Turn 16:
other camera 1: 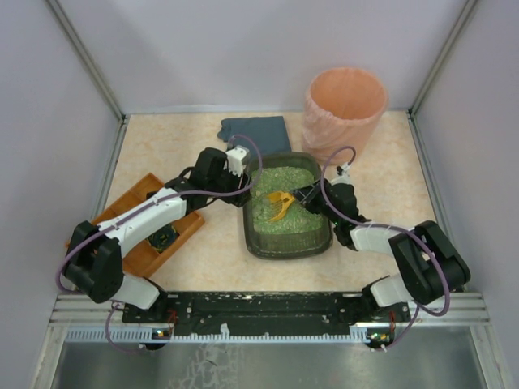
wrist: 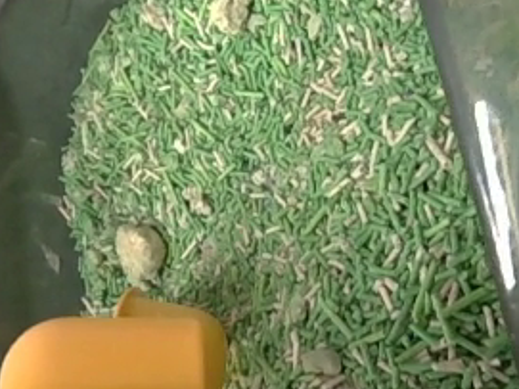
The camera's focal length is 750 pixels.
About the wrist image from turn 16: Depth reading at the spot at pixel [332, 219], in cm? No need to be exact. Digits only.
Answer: 21
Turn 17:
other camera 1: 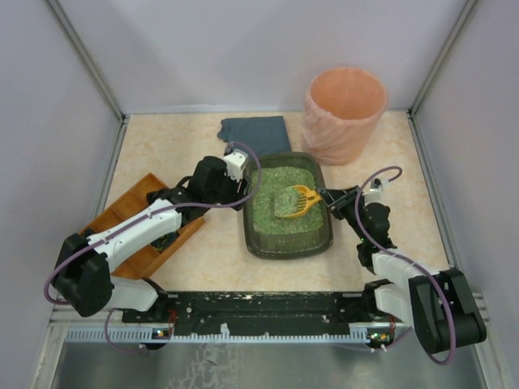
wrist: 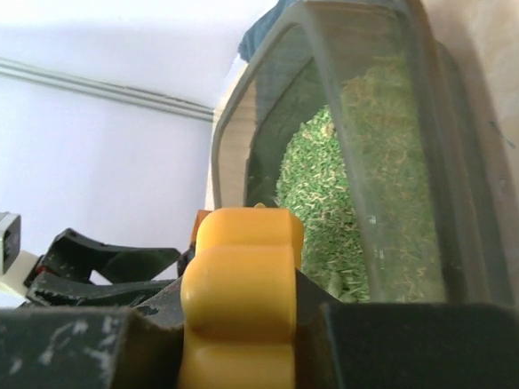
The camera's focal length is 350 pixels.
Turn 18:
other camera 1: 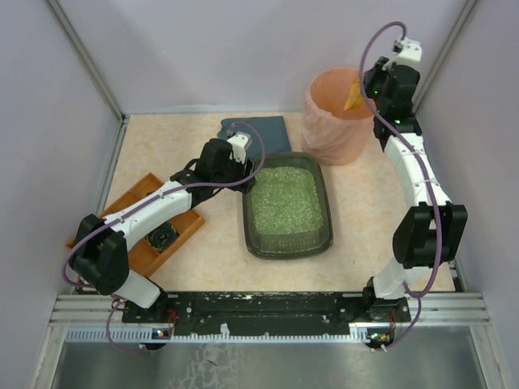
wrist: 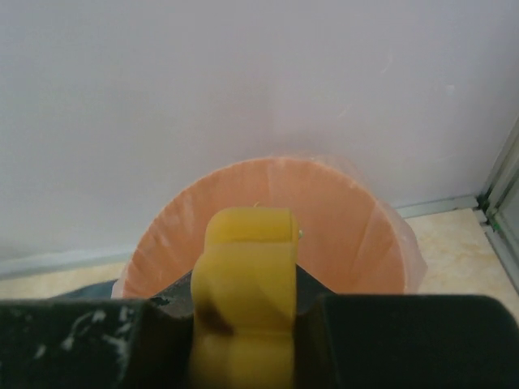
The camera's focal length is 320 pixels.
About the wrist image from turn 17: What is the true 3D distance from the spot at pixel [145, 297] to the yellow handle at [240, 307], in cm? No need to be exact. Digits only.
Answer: 28
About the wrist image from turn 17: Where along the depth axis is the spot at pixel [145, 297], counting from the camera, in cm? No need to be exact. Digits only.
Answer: 31
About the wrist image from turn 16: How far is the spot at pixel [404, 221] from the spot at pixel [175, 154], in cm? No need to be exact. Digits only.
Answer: 10
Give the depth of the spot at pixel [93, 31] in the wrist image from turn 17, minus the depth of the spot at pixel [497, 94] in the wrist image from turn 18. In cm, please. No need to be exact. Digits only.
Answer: 35
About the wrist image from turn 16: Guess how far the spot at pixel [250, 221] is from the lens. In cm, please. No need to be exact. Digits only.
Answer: 25
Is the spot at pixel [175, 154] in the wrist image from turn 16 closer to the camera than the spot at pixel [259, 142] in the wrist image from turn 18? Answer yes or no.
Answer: yes
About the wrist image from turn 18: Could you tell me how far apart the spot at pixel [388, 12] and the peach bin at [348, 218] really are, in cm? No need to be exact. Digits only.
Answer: 19
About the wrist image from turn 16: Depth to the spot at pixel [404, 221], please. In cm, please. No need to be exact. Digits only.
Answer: 19
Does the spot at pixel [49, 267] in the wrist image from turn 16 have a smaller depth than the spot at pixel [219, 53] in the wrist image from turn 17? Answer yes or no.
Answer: yes
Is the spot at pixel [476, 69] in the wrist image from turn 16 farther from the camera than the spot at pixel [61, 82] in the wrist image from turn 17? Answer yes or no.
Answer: no
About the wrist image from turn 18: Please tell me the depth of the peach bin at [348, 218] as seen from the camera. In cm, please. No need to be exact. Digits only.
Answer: 30
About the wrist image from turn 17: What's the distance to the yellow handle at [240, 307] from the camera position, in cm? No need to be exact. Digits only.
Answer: 6
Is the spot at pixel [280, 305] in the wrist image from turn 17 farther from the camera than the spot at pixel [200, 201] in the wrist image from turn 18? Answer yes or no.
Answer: no
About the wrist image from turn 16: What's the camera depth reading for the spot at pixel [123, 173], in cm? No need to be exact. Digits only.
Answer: 28
